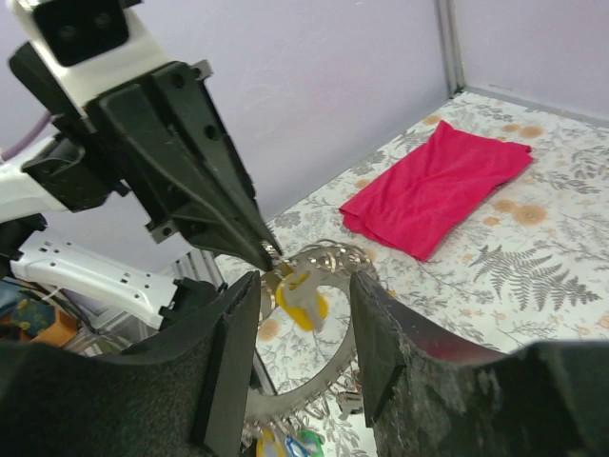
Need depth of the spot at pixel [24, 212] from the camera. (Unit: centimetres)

37.6 cm

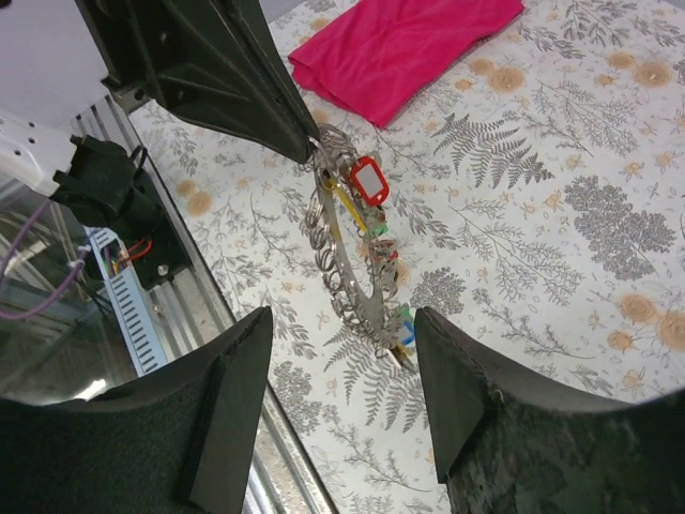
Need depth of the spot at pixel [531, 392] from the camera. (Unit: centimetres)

7.4 cm

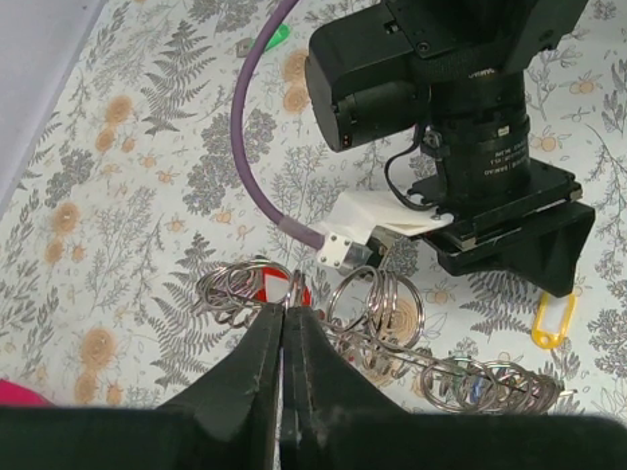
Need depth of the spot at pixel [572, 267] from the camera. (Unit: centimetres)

36.4 cm

